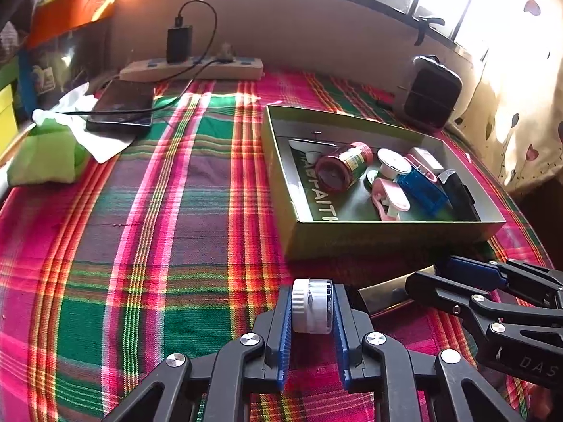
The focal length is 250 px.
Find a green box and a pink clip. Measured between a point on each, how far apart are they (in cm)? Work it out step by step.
Green box: at (304, 235), depth: about 13.2 cm
Pink clip: at (385, 192), depth: about 18.7 cm
Gap across the image: about 7.1 cm
Depth gap = 18.7 - 13.2 = 5.5 cm
Distance = sqrt(gap across the image^2 + depth gap^2) = sqrt(7.1^2 + 5.5^2) = 9.0 cm
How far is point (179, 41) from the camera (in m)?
0.27
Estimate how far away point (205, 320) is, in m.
0.11
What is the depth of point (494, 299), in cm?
17.8
